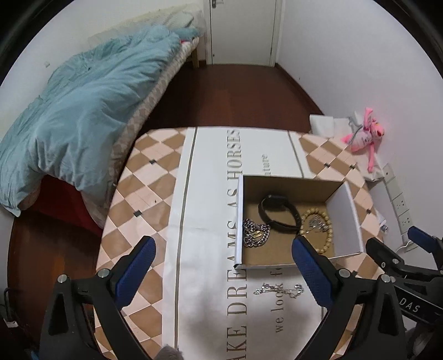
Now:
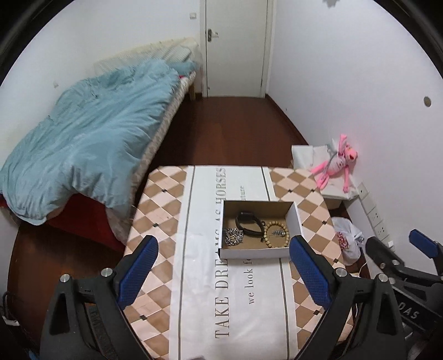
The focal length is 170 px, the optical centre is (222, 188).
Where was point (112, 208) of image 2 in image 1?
[83, 190]
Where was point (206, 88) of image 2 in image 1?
[211, 55]
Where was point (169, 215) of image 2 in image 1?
[157, 198]
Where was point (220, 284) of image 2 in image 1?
[235, 308]
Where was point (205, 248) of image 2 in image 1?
[210, 252]
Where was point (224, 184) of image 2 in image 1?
[238, 151]
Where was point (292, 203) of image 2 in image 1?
[342, 183]
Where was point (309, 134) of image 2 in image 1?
[327, 106]
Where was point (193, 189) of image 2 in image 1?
[193, 157]
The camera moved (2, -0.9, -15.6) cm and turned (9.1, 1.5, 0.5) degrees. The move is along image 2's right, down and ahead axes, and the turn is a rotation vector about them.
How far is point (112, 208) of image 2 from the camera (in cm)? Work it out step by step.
In image 1: (83, 190)
Lens distortion: too large to triangulate
Estimated depth ≈ 40.9 cm
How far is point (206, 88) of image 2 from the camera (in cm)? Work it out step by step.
In image 1: (211, 55)
Lens distortion: too large to triangulate
Estimated depth ≈ 212.2 cm
